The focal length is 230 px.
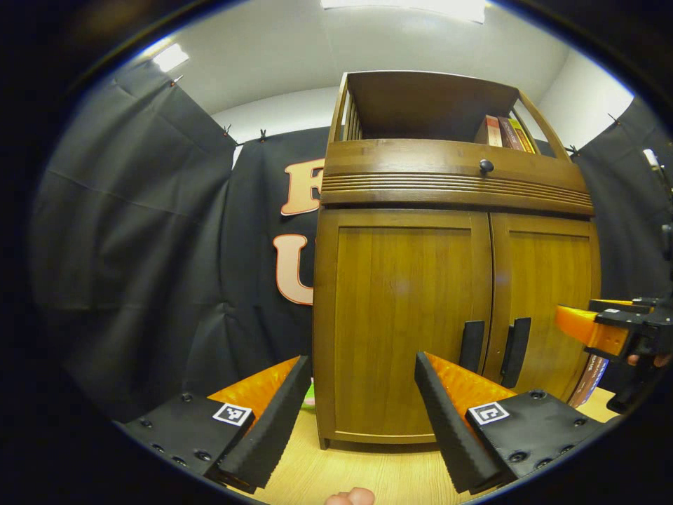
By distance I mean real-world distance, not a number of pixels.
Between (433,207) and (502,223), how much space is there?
124 mm

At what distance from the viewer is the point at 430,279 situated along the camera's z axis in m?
0.312

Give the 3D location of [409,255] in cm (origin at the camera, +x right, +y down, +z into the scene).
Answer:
(11.0, 0.5, 32.5)

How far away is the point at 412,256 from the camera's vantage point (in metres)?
0.324

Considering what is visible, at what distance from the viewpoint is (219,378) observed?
2.528ft

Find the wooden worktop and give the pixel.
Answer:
(369, 476)

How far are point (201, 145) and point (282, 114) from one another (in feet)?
2.130

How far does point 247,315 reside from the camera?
95.2cm

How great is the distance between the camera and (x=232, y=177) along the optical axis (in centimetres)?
106.3

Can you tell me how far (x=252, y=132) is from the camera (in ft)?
3.926

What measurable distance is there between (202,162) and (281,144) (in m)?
0.450

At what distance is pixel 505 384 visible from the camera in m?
0.218

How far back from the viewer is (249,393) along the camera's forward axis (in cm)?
8.9

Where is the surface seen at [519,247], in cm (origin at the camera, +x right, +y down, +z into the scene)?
(30.1, -1.0, 28.0)

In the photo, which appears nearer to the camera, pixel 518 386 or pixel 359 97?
pixel 518 386

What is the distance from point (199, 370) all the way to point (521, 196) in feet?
4.016

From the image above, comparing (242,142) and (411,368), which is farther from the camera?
(242,142)

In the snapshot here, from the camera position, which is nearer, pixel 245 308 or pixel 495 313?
pixel 495 313
